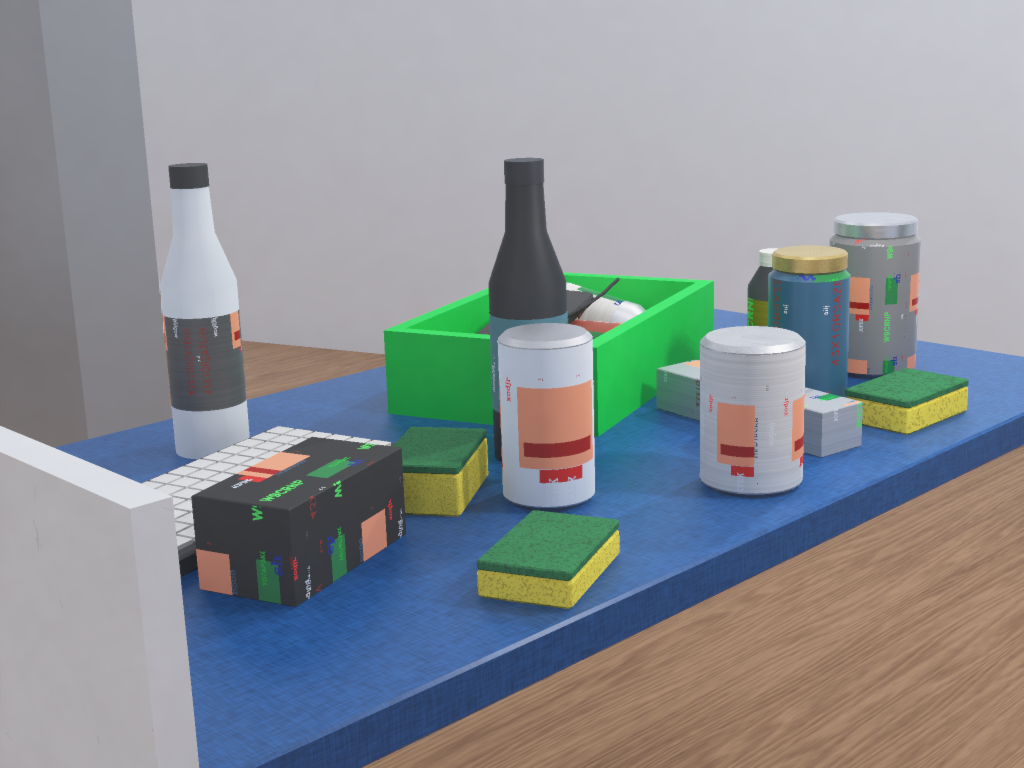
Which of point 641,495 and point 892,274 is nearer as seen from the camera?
point 641,495

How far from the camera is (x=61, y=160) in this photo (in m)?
2.048

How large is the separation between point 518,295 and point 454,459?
5.64 inches

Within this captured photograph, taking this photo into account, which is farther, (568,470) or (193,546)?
(568,470)

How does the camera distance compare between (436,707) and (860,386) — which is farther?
(860,386)

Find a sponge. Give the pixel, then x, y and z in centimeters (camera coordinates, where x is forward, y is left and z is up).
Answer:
(910, 400), at (112.1, -31.8, -1.3)

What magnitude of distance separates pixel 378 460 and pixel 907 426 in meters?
0.458

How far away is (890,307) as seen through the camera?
1.274 meters

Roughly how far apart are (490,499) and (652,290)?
0.462 m

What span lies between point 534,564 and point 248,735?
0.685ft

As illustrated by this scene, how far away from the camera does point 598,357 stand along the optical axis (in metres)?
1.136

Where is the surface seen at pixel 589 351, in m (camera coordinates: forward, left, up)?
(0.968, -0.053, 0.022)

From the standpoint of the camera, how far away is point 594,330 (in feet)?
4.261

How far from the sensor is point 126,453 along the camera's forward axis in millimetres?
1146

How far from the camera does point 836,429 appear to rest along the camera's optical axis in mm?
1081

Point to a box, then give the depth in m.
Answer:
(298, 519), 0.828 m

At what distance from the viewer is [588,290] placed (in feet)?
4.601

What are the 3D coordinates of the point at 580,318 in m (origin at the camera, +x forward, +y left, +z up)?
(1.385, -0.068, 0.065)

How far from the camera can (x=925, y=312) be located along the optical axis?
3510 millimetres
